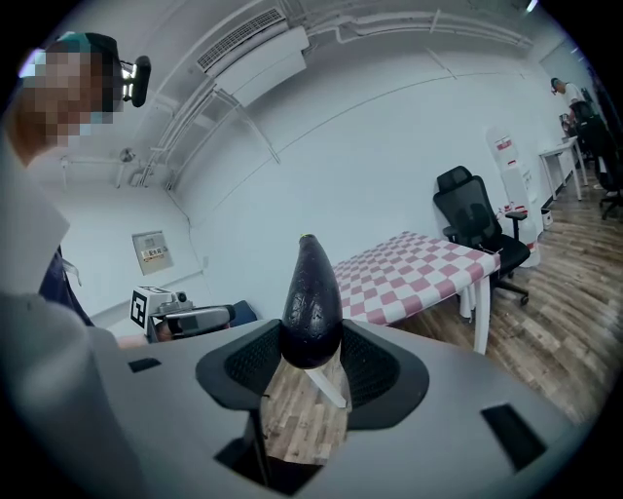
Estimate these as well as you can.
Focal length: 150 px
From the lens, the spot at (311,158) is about 136.8 centimeters away.
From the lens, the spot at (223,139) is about 153.1 centimeters away.
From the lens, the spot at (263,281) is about 176.7 centimeters away.
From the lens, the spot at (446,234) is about 84.0 centimeters away.
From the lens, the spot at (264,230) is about 163.5 centimeters away.
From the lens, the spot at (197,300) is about 167.5 centimeters away.
